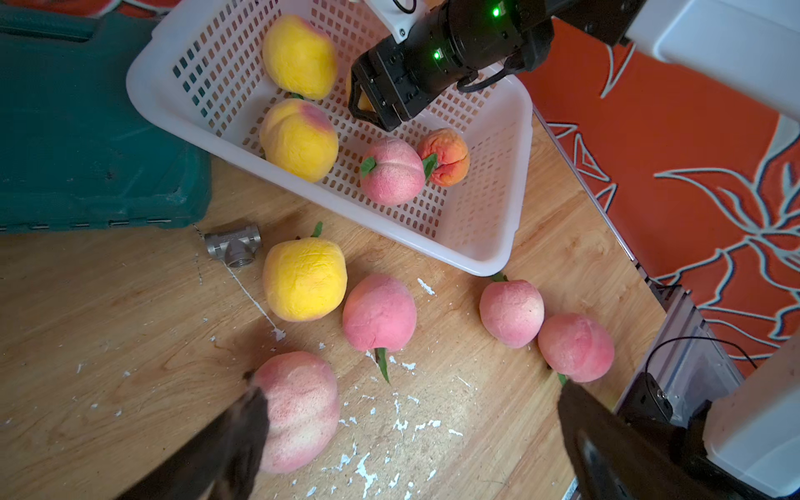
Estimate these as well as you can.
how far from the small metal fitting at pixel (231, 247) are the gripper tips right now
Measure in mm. Roughly 255 mm
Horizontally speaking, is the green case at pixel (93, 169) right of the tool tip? No
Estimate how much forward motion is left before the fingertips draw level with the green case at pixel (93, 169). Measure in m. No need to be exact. Roughly 0.17 m
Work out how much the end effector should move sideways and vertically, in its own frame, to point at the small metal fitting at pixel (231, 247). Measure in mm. Left 171 mm; down 42 mm
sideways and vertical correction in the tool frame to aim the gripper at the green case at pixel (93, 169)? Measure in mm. Left 255 mm; up 34 mm
